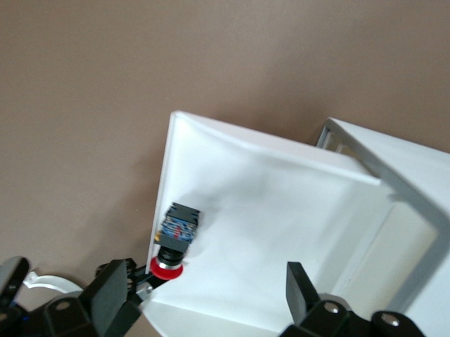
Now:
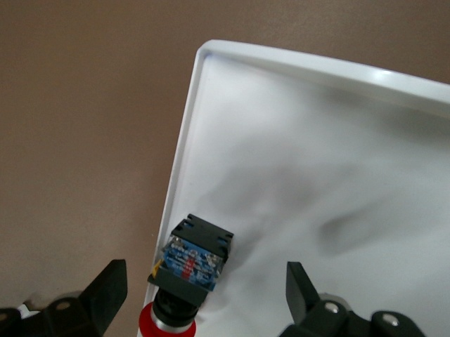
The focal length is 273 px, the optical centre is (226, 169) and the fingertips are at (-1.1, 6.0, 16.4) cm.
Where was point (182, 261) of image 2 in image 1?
[173, 229]
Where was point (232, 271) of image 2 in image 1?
[202, 231]
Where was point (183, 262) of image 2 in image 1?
[174, 229]
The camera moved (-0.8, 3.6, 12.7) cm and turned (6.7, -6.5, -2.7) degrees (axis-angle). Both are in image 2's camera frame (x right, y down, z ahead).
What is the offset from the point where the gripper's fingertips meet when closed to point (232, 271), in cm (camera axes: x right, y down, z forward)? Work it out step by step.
Same point in image 1: (202, 231)
Lens distortion: small, but the shift is too small to rely on once the turn is undone
Estimated depth ≈ 21.3 cm
Right of the camera = (x - centre x) × depth / focal length = (232 - 226) × 21.3 / 273 = 0.5 cm
Down from the camera = (y - centre y) × depth / focal length = (271 - 169) × 21.3 / 273 = 8.0 cm
Offset = (right, down, depth) - fingertips = (0.5, 8.0, 21.3) - (-1.1, 6.0, 16.4) = (1.6, 2.0, 4.9) cm
Between the fingers? no
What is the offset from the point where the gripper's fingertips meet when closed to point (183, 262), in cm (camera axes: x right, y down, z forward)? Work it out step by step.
Same point in image 1: (174, 229)
Lens distortion: small, but the shift is too small to rely on once the turn is undone
Estimated depth ≈ 15.7 cm
Right of the camera = (x - centre x) × depth / focal length = (183 - 226) × 15.7 / 273 = -2.5 cm
Down from the camera = (y - centre y) × depth / focal length = (262 - 169) × 15.7 / 273 = 5.3 cm
Offset = (right, down, depth) - fingertips = (-2.5, 5.3, 15.7) - (-1.1, 6.0, 16.4) = (-1.4, -0.7, -0.7) cm
Between the fingers? yes
